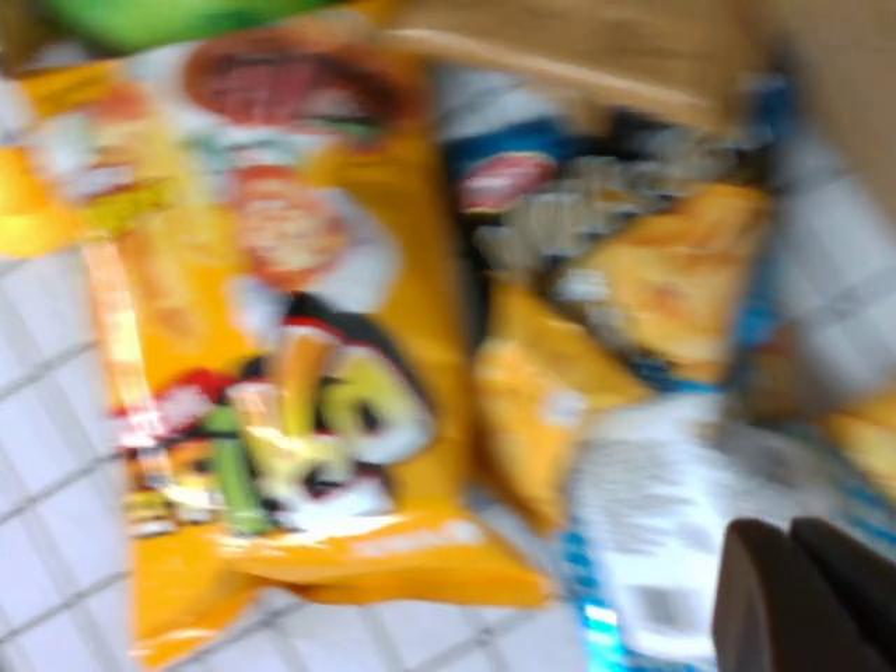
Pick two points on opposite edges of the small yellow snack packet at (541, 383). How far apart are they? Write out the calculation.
Real size ≈ 6.5 cm
Opposite edges: (487, 464), (580, 325)
Size in pixels = sqrt((580 - 487)^2 + (464 - 325)^2) = 167 px
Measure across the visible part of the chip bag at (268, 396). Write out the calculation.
Real size ≈ 21.5 cm
Opposite edges: (183, 45), (318, 598)
Size in pixels = sqrt((318 - 183)^2 + (598 - 45)^2) = 569 px
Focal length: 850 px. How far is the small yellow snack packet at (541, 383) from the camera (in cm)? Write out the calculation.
Distance from the camera = focal length * real size / size in pixels = 850 * 6.5 / 167 = 33.1 cm
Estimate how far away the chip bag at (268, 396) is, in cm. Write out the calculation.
Distance from the camera = focal length * real size / size in pixels = 850 * 21.5 / 569 = 32.1 cm
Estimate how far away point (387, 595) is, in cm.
31.7
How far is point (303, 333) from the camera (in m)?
0.30
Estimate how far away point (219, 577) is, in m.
0.32
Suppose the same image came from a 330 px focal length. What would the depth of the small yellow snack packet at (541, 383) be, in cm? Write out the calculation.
Distance from the camera = focal length * real size / size in pixels = 330 * 6.5 / 167 = 12.8 cm
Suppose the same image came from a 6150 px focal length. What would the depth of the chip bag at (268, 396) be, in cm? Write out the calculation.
Distance from the camera = focal length * real size / size in pixels = 6150 * 21.5 / 569 = 232.4 cm
